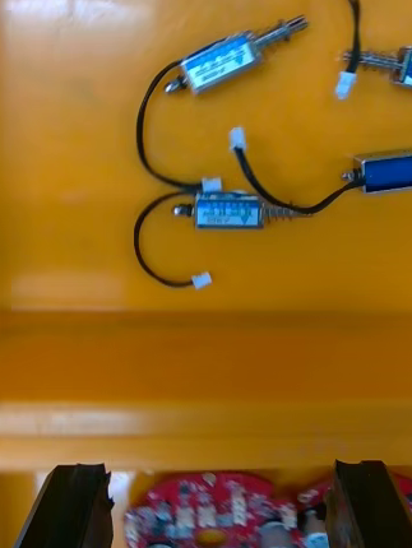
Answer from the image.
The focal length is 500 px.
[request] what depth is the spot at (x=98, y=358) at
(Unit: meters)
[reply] 0.211 m
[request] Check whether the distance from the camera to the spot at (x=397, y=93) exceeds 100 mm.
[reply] yes
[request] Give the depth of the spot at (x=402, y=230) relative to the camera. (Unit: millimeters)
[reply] 231 mm
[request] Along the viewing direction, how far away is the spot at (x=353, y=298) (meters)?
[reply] 0.242 m
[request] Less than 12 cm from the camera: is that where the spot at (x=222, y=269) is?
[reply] no
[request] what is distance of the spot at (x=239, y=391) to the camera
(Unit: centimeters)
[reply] 19.6 cm
